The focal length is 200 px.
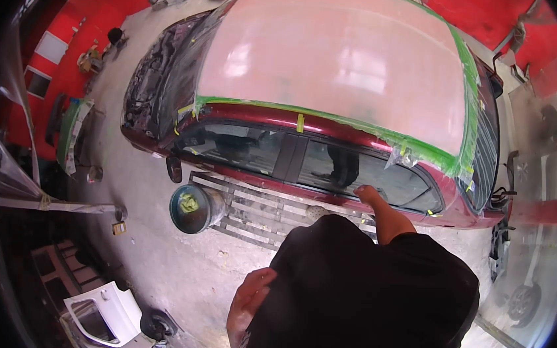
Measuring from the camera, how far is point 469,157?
67.8 cm

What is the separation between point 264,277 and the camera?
35.6 cm

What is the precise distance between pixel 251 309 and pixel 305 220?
1103 mm

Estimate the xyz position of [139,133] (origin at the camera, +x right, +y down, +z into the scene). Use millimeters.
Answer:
(-1498, -431, 1789)

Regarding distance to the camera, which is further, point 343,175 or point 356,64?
point 343,175

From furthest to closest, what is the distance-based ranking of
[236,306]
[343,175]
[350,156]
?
[343,175], [350,156], [236,306]

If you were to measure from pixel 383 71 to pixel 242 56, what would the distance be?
640 mm

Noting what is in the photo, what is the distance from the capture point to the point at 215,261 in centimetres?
238.6

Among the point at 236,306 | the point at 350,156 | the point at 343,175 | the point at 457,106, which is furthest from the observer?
the point at 343,175

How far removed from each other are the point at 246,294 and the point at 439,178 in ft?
2.947

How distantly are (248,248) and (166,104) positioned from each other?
5.808 ft

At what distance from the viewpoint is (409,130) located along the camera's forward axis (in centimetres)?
69.1

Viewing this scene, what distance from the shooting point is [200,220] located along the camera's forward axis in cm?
123.7

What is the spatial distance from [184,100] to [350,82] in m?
0.901

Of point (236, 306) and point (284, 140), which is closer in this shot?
point (236, 306)

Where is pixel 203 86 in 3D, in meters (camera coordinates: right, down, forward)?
(-0.383, -0.439, 0.914)

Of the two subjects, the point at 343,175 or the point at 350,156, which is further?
the point at 343,175

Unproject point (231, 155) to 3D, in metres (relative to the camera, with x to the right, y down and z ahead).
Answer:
(-0.377, -0.148, 1.613)

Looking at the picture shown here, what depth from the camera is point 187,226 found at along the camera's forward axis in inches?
47.91

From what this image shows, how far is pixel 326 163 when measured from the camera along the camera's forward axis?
155.73 inches

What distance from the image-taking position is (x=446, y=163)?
26.13 inches

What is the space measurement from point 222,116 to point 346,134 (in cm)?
54.7

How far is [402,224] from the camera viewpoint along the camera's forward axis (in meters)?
0.357
